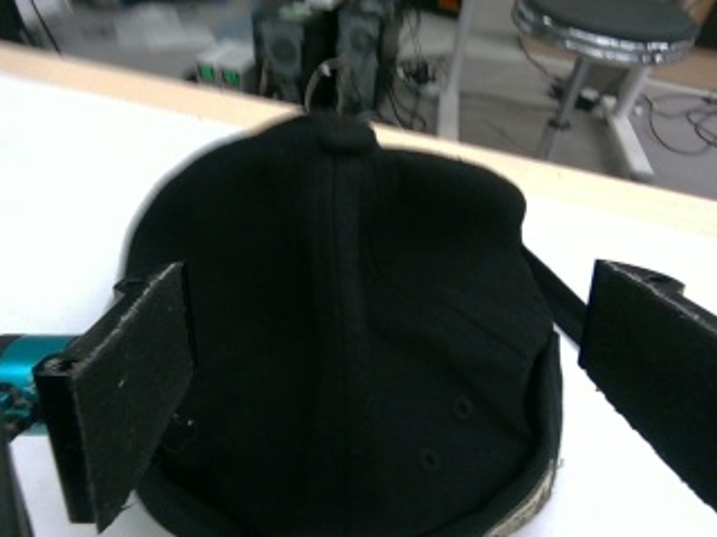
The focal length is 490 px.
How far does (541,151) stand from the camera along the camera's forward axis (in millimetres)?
1140

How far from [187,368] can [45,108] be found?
0.348m

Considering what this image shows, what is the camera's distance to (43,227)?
0.261m

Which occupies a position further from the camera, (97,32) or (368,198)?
(97,32)

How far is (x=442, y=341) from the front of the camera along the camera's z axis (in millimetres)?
161

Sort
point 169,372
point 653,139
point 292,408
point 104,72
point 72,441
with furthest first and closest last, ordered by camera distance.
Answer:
1. point 653,139
2. point 104,72
3. point 292,408
4. point 169,372
5. point 72,441

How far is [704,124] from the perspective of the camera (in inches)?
78.61

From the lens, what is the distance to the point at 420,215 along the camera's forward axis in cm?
17.6

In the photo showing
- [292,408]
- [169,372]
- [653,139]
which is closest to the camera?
[169,372]

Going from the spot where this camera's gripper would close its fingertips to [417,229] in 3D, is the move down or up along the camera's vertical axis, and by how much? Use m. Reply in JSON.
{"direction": "up", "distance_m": 0.023}

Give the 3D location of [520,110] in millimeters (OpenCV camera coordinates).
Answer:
(623, -609, 1900)

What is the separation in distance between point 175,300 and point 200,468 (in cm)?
7.5

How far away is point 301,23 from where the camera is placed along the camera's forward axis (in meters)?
1.364

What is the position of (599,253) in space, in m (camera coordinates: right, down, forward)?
(0.139, -0.009, 0.288)

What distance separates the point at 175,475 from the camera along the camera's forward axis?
0.144 m

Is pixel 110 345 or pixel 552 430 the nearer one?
pixel 110 345

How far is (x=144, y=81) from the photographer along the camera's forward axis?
0.420m

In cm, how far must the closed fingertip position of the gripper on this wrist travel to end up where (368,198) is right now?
4.1

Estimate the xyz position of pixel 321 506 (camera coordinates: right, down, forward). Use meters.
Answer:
(-0.010, 0.064, 0.130)

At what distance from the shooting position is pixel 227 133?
346 millimetres

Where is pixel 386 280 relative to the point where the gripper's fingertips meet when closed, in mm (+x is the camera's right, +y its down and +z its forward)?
(6, -4, 52)

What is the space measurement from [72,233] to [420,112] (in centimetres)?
163.9

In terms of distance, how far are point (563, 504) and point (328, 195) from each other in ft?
0.477

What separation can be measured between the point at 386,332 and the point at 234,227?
0.061 m

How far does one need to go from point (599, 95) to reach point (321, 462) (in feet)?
7.141

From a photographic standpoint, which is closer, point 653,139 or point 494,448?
point 494,448

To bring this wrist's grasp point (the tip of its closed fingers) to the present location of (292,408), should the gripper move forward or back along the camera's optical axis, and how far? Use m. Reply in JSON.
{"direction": "forward", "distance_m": 0.027}
